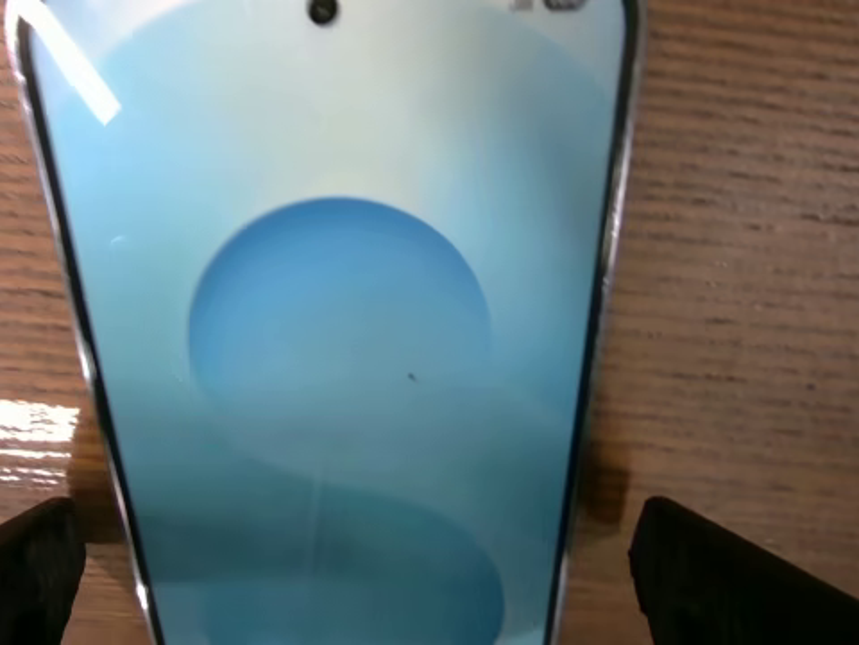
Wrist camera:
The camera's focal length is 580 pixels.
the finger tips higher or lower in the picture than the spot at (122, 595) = higher
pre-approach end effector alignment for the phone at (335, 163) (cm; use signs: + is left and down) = 0.3, -5.8
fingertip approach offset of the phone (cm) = 0.6
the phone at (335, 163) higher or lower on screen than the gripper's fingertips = higher
